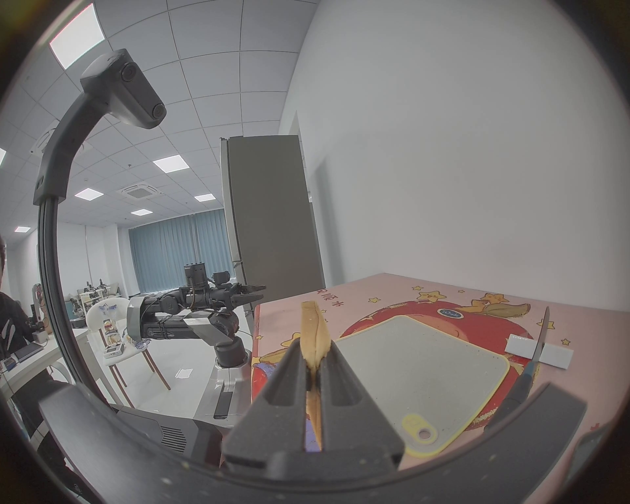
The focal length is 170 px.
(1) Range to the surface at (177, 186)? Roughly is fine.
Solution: 326 cm
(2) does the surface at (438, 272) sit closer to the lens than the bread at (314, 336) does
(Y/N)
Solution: N
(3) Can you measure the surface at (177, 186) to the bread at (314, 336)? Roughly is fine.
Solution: 488 cm
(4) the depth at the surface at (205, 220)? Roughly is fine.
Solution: 445 cm
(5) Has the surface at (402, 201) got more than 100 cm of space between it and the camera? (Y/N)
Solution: N
